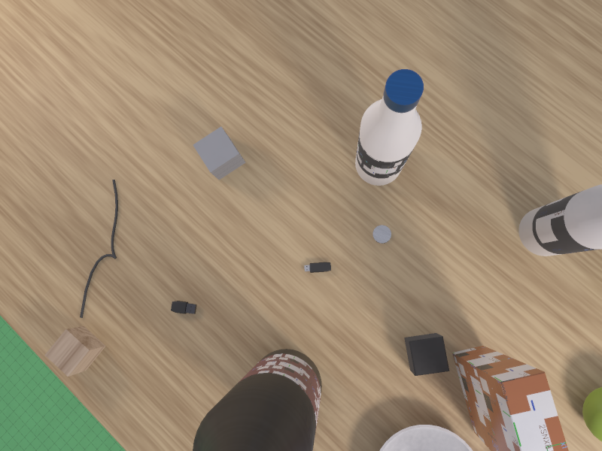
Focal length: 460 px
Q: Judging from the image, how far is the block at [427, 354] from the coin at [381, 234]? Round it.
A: 15 centimetres
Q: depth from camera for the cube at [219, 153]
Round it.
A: 57 centimetres
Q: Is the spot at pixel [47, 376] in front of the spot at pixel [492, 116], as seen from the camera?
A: no
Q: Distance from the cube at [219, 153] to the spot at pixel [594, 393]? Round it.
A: 51 centimetres
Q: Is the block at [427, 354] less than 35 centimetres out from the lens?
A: no
